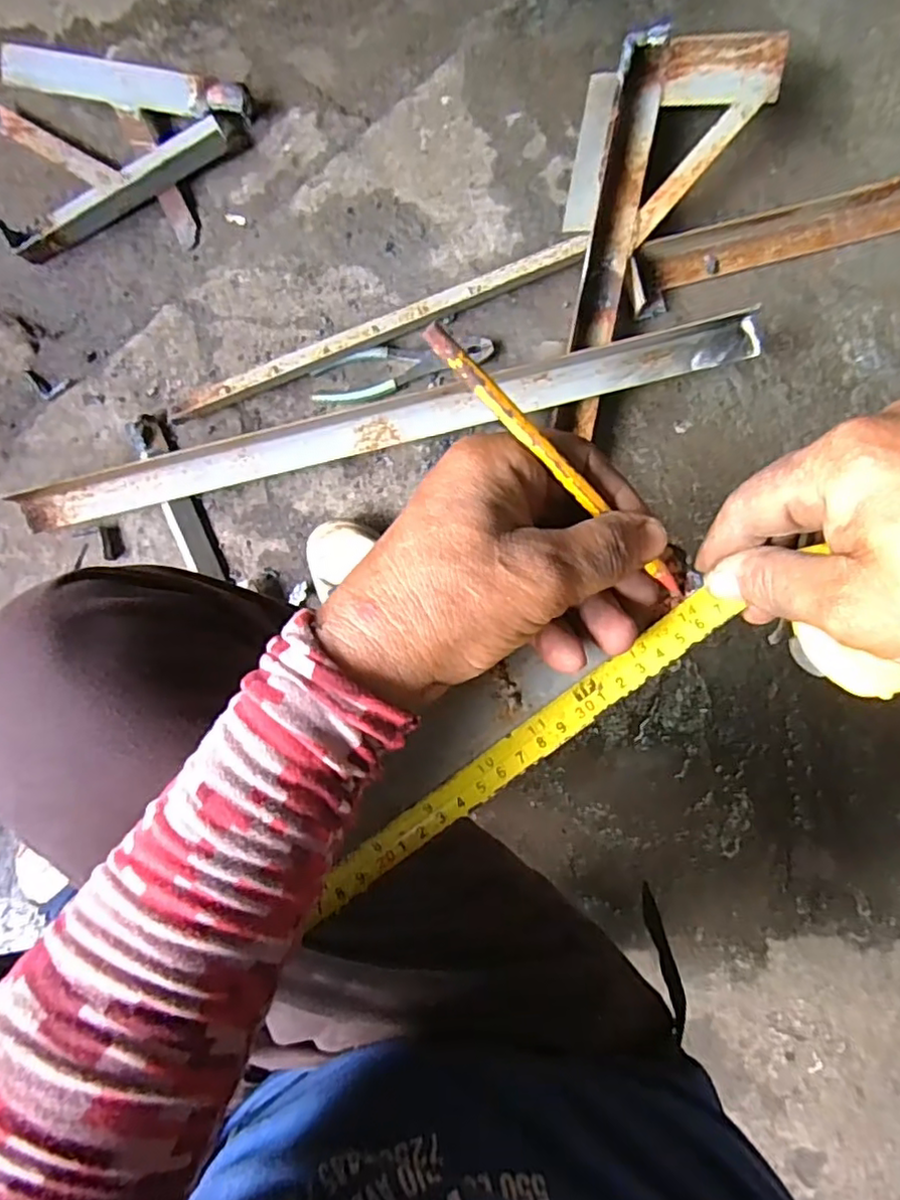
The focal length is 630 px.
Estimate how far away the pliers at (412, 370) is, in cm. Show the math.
Edges: (312, 401), (495, 340)
True size across the line of sight ≈ 21.1 cm
Size in the image = √((495 - 312)² + (401 - 340)²) = 193 px
Depth = focal length · true size / size in the image = 630 · 21.1 / 193 = 68.9 cm
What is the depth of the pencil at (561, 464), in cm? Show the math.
Edges: (426, 327), (681, 596)
True size across the line of sight ≈ 13.5 cm
Size in the image = √((681 - 426)² + (596 - 327)²) = 371 px
Depth = focal length · true size / size in the image = 630 · 13.5 / 371 = 22.9 cm
